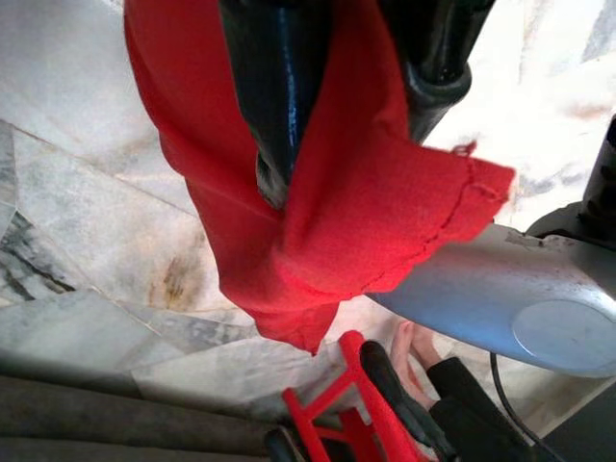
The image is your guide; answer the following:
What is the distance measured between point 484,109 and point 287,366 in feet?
3.00

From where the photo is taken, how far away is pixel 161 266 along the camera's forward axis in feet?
2.85

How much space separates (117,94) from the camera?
665mm

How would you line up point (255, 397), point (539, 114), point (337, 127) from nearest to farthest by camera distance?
point (337, 127) → point (539, 114) → point (255, 397)

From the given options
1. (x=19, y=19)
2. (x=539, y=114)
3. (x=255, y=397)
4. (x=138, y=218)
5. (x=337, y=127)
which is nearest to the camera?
(x=337, y=127)

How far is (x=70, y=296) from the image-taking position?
835 millimetres

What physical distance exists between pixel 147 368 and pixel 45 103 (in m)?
0.69

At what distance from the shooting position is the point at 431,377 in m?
1.07

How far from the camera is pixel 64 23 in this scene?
1.934 ft

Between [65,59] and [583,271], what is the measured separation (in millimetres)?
750

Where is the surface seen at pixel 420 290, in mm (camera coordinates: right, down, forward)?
(79, 43, 273)

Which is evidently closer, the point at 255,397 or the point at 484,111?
the point at 484,111

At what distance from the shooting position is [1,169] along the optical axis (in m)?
0.67

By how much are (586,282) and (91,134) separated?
0.75 metres

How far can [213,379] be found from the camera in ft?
3.63

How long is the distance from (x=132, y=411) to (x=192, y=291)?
1.031ft

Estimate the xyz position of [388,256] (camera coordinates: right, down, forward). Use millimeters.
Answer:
(13, 4, 64)

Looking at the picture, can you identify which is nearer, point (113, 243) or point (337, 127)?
point (337, 127)

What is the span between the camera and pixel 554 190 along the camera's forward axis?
117.1 cm

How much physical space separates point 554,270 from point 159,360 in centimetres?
99.6

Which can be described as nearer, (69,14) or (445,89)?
(445,89)

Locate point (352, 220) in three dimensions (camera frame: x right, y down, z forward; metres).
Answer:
(0.007, -0.002, 0.063)

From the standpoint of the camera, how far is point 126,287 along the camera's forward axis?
867 millimetres
